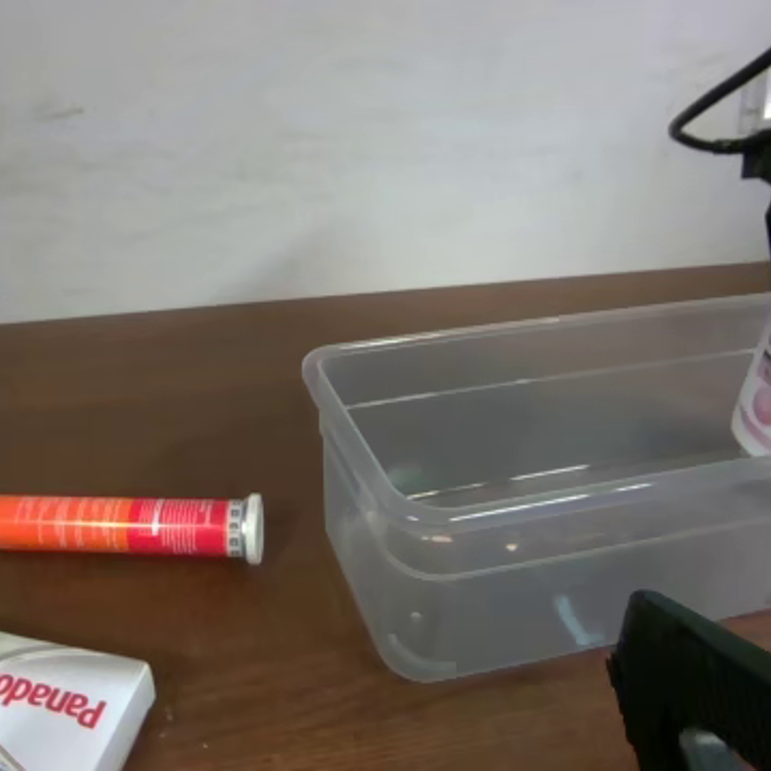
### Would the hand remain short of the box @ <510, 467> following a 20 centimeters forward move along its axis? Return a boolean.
true

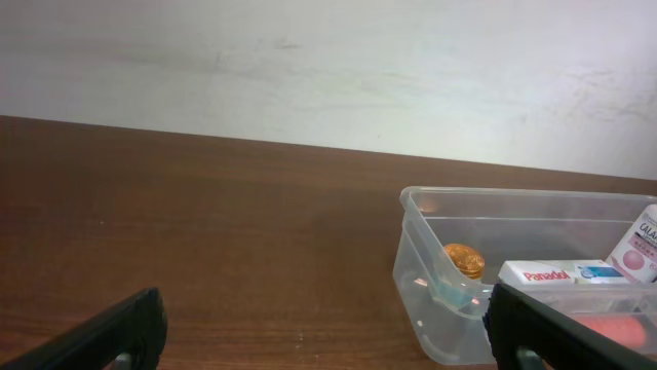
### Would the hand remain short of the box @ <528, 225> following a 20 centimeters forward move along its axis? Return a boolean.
true

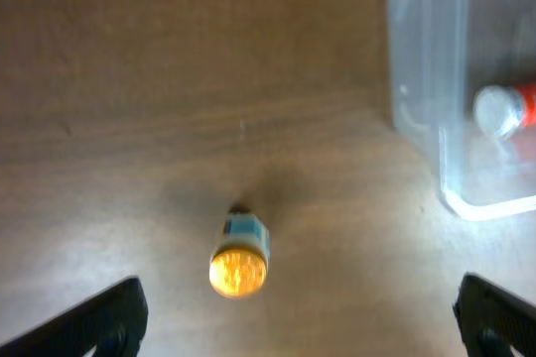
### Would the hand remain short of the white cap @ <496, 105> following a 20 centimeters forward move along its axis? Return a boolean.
false

